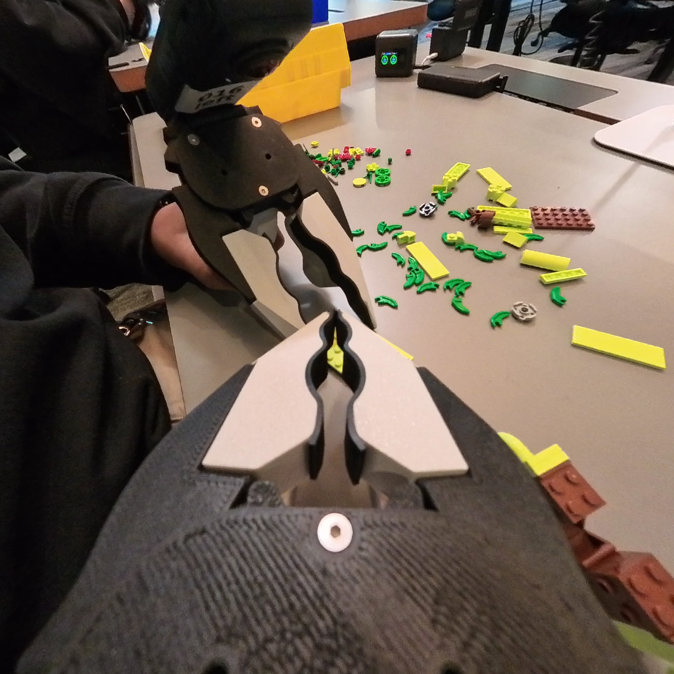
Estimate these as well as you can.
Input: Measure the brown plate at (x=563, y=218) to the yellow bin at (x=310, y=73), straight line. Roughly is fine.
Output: ~44 cm
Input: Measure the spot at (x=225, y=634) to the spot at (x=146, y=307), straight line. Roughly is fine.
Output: ~35 cm
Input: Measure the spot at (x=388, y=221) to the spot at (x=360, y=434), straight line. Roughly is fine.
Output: ~27 cm
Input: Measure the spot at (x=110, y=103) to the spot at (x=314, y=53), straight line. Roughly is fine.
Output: ~50 cm
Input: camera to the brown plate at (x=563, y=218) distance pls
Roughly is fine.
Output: ~27 cm
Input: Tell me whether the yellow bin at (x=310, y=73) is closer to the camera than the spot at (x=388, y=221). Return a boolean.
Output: False
